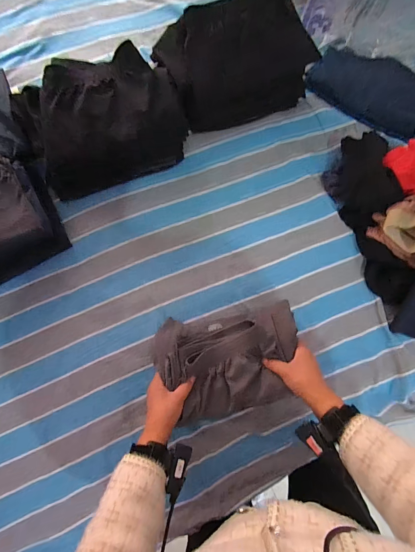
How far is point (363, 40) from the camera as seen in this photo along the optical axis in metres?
0.692

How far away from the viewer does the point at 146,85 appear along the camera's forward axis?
1.872 ft

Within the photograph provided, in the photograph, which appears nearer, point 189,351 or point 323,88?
point 189,351

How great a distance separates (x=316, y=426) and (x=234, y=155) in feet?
1.870

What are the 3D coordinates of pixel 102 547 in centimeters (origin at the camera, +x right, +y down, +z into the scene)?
(-12.9, 33.3, 35.3)

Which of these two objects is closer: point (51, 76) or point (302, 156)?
point (51, 76)

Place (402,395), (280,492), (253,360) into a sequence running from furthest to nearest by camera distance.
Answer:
1. (280,492)
2. (402,395)
3. (253,360)

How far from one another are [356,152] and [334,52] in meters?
0.297

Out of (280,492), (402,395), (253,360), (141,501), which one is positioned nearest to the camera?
(141,501)

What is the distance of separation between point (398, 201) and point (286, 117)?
1.093ft

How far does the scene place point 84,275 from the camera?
25.08 inches

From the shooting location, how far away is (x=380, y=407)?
596mm

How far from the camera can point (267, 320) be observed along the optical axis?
22.15 inches

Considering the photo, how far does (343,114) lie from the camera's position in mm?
715

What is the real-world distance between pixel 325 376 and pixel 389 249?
0.297m

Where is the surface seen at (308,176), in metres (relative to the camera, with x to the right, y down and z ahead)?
(0.234, -0.231, 0.669)

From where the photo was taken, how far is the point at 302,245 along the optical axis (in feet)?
2.201

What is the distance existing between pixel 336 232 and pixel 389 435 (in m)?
0.414

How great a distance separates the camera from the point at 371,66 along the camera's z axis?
27.59 inches

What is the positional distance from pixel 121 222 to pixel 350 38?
2.319ft

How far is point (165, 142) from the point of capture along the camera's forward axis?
641 mm

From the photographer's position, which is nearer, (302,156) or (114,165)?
(114,165)

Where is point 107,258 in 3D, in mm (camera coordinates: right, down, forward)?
(-221, -39, 639)
